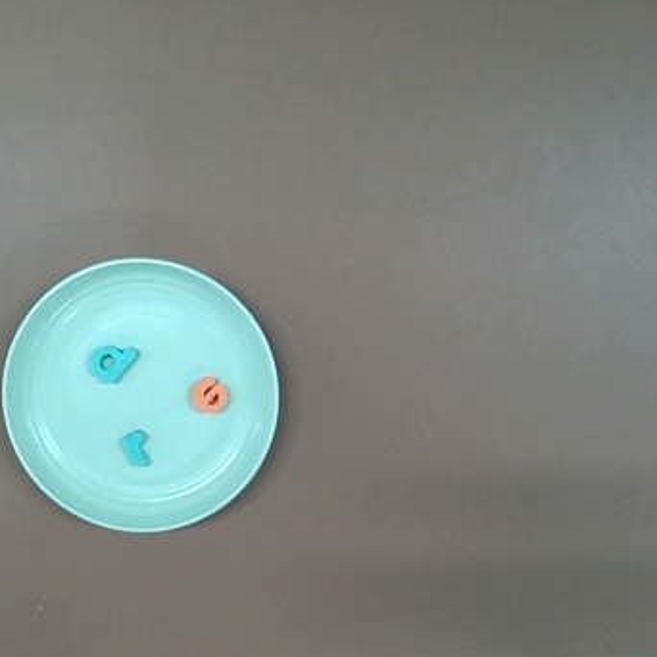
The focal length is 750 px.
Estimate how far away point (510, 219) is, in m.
0.537
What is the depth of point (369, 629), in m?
0.588
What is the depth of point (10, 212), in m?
0.536
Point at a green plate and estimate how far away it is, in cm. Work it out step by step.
Location: (73, 448)
Endpoints: (2, 395), (279, 395)
Span in pixels = 279 - 2 = 277 px
True span: about 19.9 cm
Distance from the camera = focal length * true span / span in pixels = 750 * 19.9 / 277 = 53.9 cm
